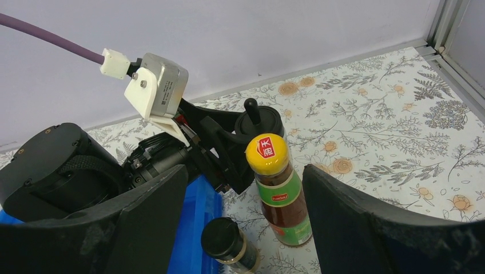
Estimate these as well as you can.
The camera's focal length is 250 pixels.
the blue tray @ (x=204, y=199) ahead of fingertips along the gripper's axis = 2 in
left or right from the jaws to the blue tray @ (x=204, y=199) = left
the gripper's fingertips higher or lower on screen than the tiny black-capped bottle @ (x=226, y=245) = higher
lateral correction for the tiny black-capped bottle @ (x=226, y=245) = left
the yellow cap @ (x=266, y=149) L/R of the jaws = right
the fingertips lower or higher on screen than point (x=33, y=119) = lower
